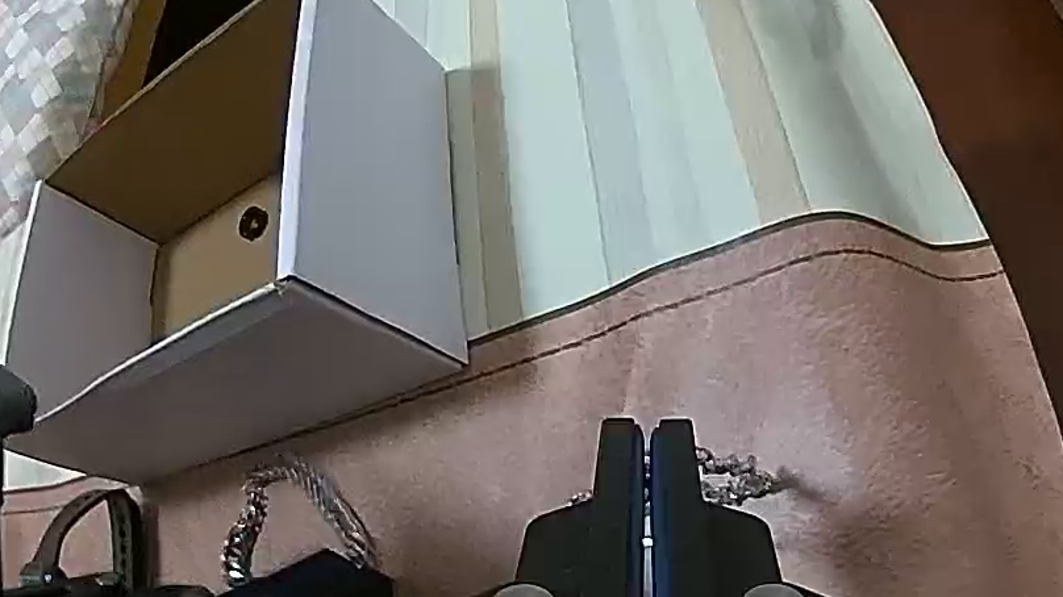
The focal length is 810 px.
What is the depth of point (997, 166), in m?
0.636
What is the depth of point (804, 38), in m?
0.243
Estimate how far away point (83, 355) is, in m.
0.271
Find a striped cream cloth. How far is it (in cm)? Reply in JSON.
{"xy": [646, 20], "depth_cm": 25.4}
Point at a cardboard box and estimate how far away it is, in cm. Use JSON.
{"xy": [237, 263], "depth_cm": 29.7}
